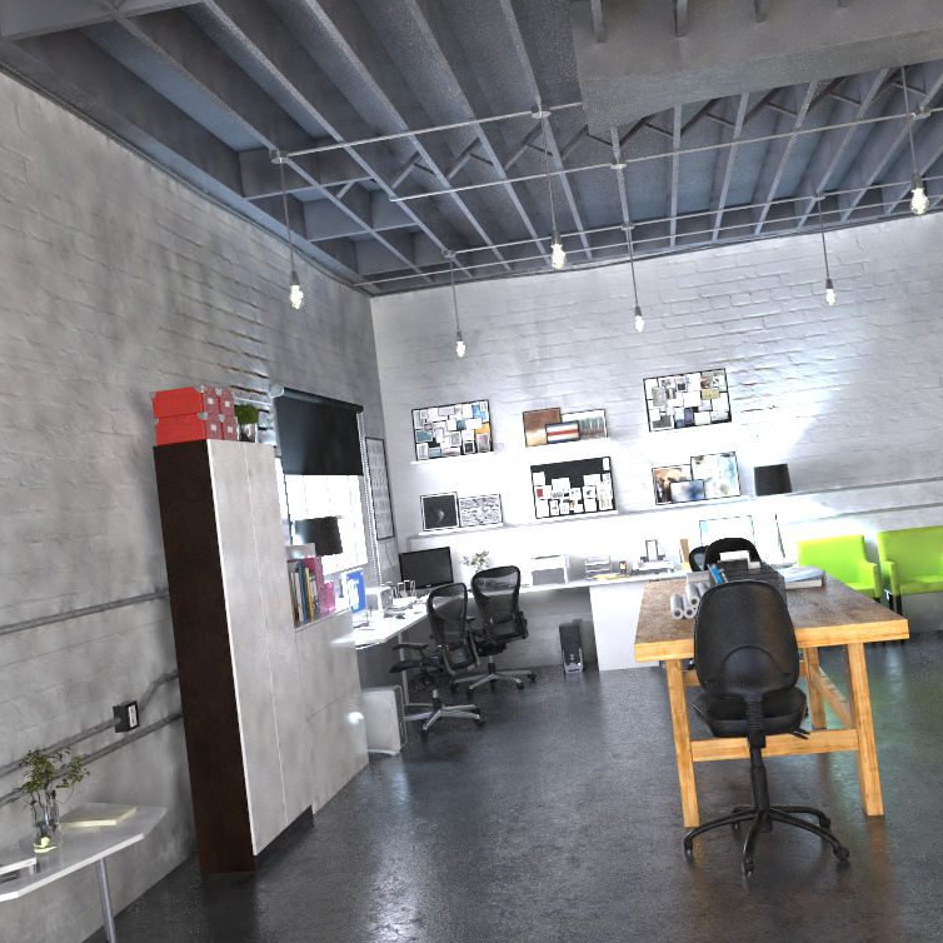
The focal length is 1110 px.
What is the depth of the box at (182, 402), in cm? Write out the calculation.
Edges: (152, 404), (220, 399)
Actual size ≈ 33.5 cm
Apparent size = √((220 − 152)² + (404 − 399)²) = 68 px
Depth = focal length × actual size ÷ apparent size = 1110 × 33.5 ÷ 68 = 546.8 cm
